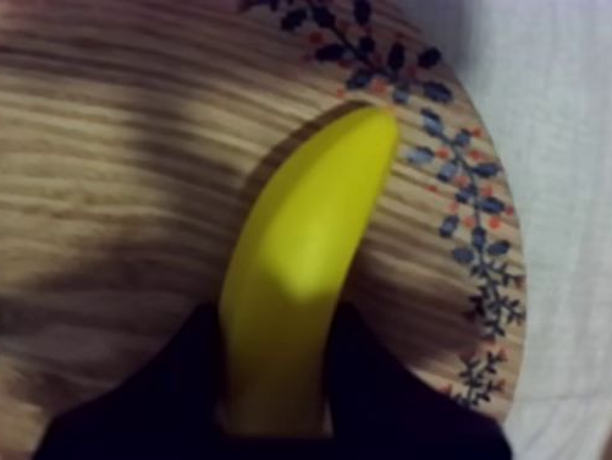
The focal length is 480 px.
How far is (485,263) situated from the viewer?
138 millimetres

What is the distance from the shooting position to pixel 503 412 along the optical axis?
0.496 ft

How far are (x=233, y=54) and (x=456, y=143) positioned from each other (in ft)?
0.22

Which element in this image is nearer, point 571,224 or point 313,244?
point 313,244

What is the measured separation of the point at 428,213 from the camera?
13.4 centimetres

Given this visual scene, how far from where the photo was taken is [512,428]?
0.555ft

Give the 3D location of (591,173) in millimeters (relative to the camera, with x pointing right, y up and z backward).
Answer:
(105, 21, -151)

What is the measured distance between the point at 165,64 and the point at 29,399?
0.12 meters

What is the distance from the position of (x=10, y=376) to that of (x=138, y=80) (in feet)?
0.36

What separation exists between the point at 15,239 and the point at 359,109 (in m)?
0.11

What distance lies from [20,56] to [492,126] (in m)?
0.15

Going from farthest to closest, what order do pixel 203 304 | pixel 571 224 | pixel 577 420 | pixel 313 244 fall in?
pixel 577 420
pixel 571 224
pixel 203 304
pixel 313 244

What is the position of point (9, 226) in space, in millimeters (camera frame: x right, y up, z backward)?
(-92, 1, -126)

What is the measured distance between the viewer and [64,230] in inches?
5.07

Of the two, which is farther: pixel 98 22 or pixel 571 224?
pixel 571 224

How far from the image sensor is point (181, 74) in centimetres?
12.0

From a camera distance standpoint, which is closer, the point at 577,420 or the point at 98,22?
the point at 98,22

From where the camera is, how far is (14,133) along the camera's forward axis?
0.393 feet

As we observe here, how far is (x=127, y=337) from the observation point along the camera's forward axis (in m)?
0.14

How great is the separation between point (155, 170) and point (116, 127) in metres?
0.02

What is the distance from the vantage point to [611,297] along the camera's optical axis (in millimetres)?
163

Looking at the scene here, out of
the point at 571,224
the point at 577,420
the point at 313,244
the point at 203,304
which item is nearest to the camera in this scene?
the point at 313,244

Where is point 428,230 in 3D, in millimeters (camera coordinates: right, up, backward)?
(35, 0, -135)
